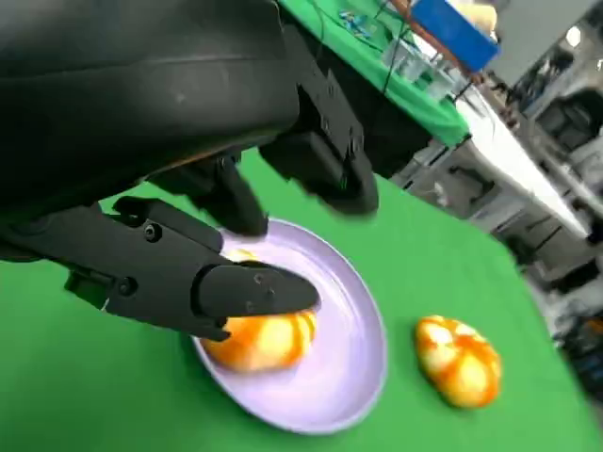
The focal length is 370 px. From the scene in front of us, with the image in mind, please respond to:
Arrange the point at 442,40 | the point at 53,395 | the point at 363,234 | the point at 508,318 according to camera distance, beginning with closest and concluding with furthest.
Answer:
the point at 53,395 < the point at 363,234 < the point at 508,318 < the point at 442,40

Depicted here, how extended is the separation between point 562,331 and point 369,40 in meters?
2.29

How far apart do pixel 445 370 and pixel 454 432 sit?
58mm

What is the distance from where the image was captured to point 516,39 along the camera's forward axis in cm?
118.2

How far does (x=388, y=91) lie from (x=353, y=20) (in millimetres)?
218

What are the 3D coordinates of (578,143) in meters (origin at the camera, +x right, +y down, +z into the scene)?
(2.129, -0.661, 2.877)

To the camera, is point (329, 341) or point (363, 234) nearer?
point (329, 341)

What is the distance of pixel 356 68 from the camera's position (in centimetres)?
85.9

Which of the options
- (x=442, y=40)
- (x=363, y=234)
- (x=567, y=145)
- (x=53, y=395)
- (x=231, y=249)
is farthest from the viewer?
(x=567, y=145)

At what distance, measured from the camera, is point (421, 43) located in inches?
36.81

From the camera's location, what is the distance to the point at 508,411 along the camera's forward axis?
429mm

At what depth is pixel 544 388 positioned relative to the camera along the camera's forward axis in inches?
19.89

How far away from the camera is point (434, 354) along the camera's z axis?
38.5 cm

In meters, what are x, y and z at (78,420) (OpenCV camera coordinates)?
(-0.129, 0.110, 0.207)

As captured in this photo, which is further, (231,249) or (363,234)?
(363,234)

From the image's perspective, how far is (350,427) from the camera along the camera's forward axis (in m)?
0.30

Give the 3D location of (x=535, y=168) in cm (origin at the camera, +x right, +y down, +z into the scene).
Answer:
(85.3, -22.2, 137.1)

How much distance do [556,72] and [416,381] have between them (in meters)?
5.34

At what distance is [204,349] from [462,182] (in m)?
3.50

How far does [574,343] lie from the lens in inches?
86.90

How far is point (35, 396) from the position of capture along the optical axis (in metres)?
0.20

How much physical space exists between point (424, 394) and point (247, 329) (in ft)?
0.72

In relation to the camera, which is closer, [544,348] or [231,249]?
[231,249]
